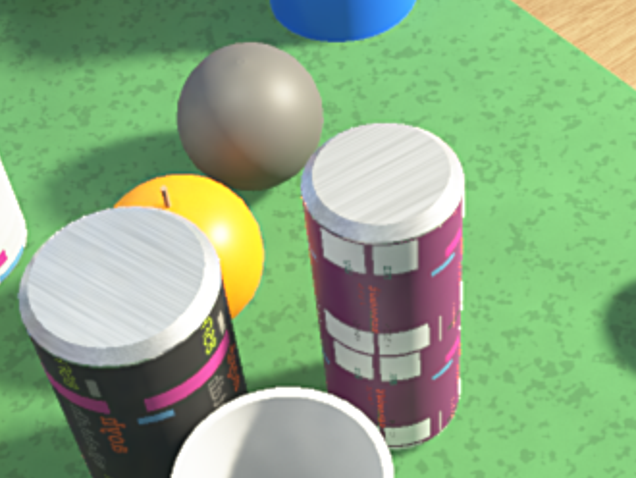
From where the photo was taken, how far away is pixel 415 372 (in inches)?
17.74

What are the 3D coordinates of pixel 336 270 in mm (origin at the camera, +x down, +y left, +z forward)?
(11, -6, 413)

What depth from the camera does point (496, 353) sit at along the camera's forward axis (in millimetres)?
520

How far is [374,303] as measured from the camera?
1.370 feet

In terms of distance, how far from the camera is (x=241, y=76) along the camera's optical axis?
21.44 inches

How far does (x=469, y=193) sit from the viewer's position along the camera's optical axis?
22.79 inches

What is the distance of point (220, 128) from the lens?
1.784 ft

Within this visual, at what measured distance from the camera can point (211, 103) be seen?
54.5 cm

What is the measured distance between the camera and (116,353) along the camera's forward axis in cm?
38.5

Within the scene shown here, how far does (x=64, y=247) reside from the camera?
0.41m
